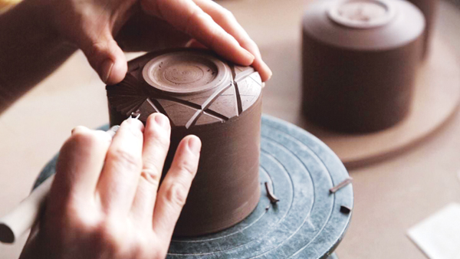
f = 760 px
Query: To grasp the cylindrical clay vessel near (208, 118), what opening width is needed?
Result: about 0.093 meters
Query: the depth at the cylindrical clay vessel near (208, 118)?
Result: about 0.446 meters
